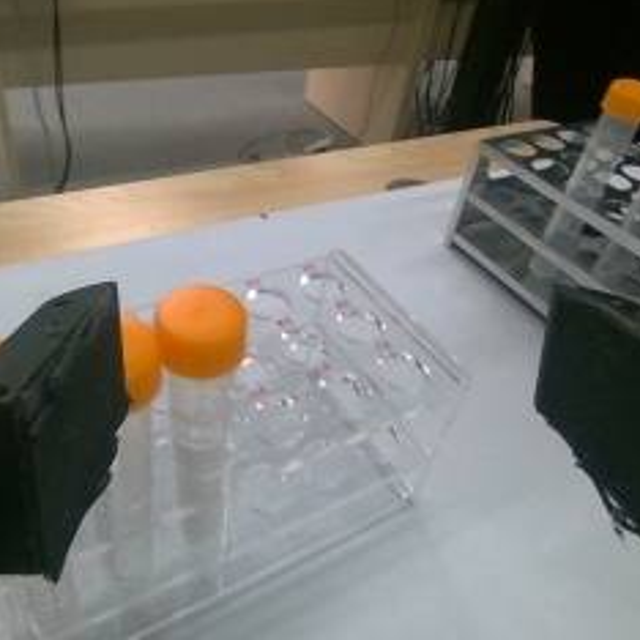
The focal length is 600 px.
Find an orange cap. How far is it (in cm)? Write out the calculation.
Location: (201, 318)
Endpoints: (201, 285), (201, 378)
Apparent size = 378 - 285 = 93 px
Physical size ≈ 2.1 cm
Depth = focal length · physical size / apparent size = 600 · 2.1 / 93 = 13.5 cm
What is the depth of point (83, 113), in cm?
206.6
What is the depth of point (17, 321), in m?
0.30
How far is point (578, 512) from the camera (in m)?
0.24
